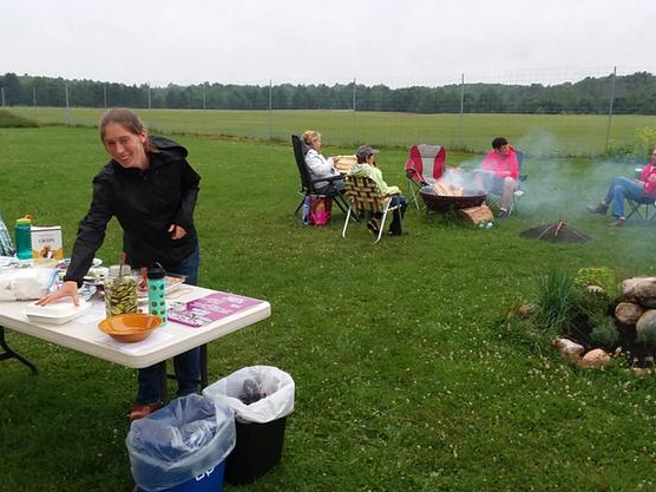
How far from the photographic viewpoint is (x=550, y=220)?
822 centimetres

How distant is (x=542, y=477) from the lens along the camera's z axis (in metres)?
2.83

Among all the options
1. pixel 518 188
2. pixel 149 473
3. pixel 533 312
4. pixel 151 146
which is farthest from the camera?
pixel 518 188

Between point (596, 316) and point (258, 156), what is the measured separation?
12116 mm

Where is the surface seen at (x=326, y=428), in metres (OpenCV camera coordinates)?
(-0.01, 0.95, 3.16)

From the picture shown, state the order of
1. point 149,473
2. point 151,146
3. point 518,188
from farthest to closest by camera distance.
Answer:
point 518,188
point 151,146
point 149,473

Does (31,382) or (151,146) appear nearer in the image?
(151,146)

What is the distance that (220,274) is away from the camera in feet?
18.6

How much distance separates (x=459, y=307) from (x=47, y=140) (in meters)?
18.5

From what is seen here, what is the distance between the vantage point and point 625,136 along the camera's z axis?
15468mm

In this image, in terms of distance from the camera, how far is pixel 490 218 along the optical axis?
7.85 meters

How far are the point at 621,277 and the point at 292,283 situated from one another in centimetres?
286

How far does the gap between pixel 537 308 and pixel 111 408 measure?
2887mm

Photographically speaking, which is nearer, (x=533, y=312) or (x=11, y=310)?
(x=11, y=310)

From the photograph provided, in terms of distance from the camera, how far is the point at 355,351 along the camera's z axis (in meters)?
4.04

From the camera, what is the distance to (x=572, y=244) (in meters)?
6.88

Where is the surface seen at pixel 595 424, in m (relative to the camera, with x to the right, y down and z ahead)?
(1.39, 0.93, 3.24)

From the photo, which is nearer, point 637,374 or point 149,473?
point 149,473

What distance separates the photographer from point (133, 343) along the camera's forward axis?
2181 millimetres

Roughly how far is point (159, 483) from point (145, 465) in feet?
0.31

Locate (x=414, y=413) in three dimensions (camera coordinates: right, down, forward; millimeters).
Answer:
(466, 904, 3313)

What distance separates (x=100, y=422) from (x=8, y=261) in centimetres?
101

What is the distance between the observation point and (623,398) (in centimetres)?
348
